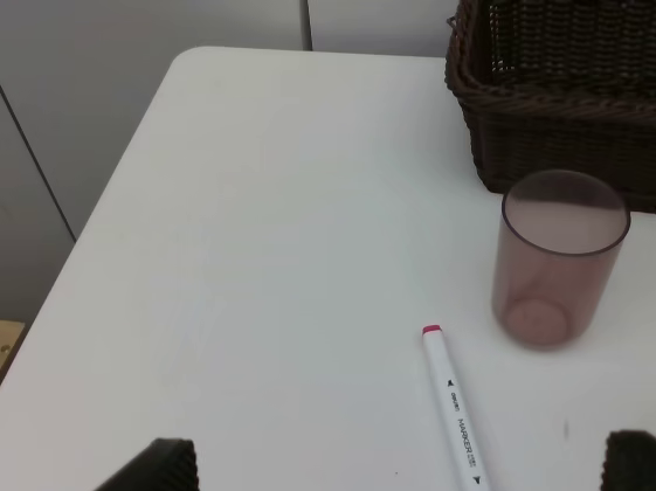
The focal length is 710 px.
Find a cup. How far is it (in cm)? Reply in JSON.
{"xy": [560, 257], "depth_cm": 34.0}
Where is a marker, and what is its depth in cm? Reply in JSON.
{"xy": [463, 433], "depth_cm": 36.1}
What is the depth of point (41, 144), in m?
0.787
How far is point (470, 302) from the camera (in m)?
0.430
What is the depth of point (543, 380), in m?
0.393
